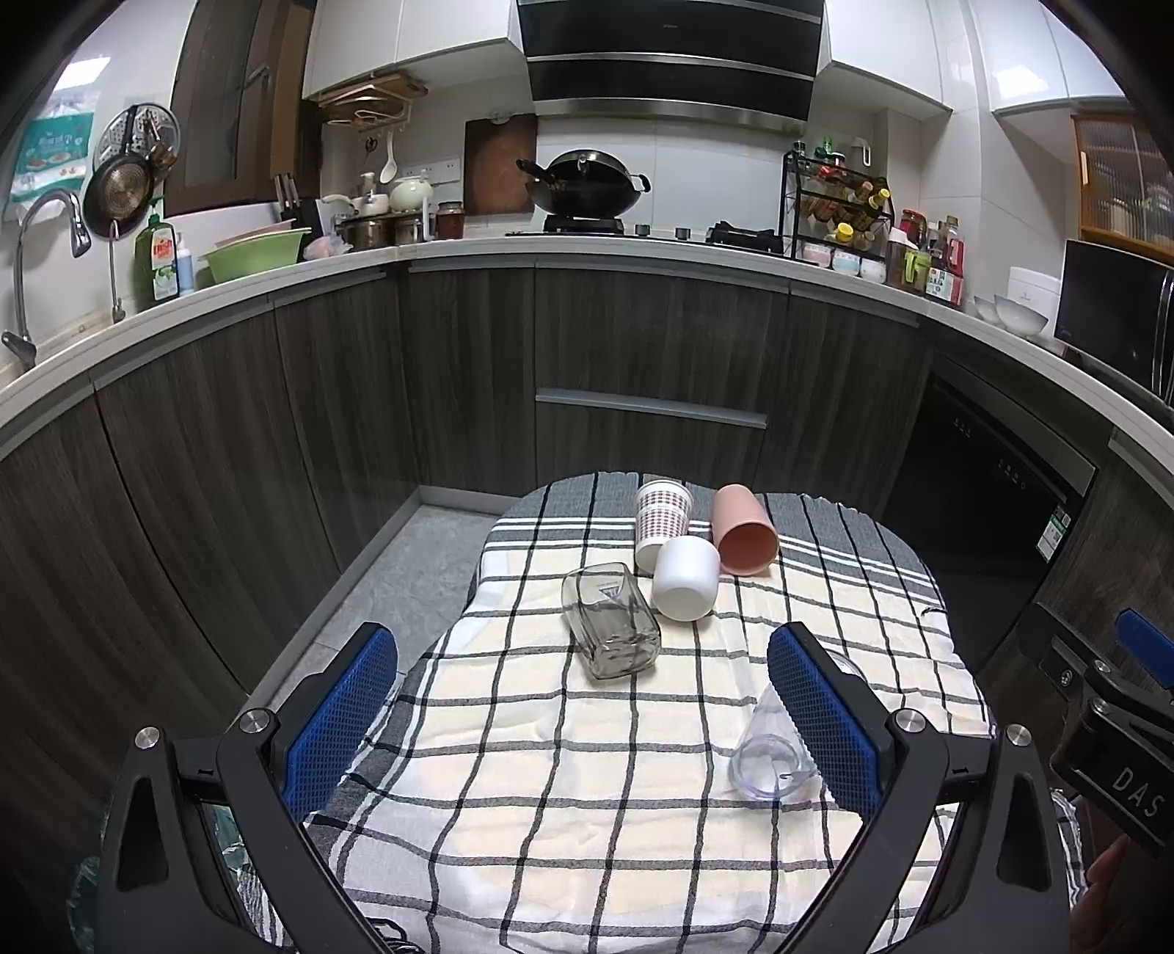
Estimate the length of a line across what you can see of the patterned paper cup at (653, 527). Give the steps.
Actual size ≈ 6.1 cm
Edge pixels: (634, 526), (687, 529)
Apparent size = √((687 - 634)² + (529 - 526)²) = 53 px
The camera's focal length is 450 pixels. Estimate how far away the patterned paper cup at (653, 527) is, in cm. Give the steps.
Depth = focal length · actual size / apparent size = 450 · 6.1 / 53 = 51.8 cm
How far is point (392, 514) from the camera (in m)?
1.261
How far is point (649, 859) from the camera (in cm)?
23.9
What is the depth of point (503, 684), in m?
0.372
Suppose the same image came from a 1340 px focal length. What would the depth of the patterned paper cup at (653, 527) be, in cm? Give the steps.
Depth = focal length · actual size / apparent size = 1340 · 6.1 / 53 = 154.2 cm
